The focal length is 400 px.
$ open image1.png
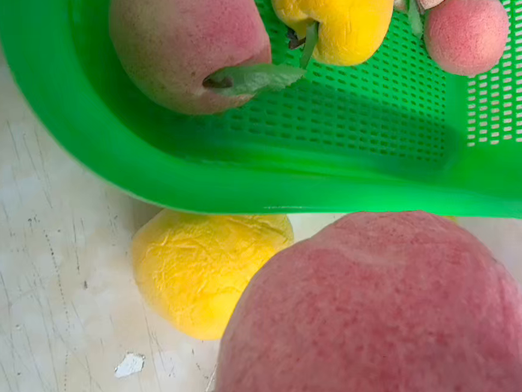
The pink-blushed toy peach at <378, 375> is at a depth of 0.068m.
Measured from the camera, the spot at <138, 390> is 0.245m away.
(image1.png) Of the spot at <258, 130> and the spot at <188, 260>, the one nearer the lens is the spot at <188, 260>.
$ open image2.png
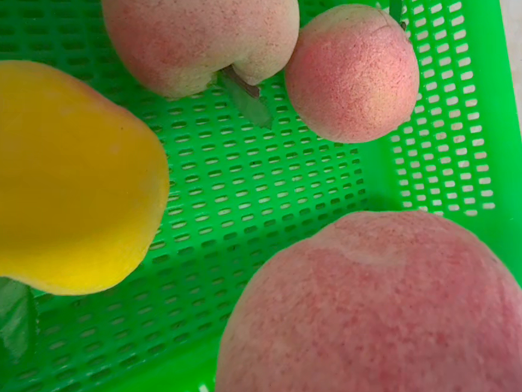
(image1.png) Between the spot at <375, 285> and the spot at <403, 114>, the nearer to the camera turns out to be the spot at <375, 285>.
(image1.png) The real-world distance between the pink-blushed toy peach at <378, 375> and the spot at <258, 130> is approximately 0.219m.
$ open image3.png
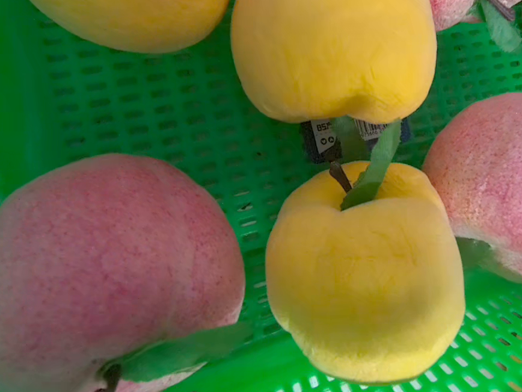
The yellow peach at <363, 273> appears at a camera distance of 0.111m.
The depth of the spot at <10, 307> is 0.118m.
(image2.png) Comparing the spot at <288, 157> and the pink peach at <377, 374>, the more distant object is the spot at <288, 157>.
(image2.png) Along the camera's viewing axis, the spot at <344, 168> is 0.265m out.
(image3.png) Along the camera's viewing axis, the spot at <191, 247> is 0.125m out.
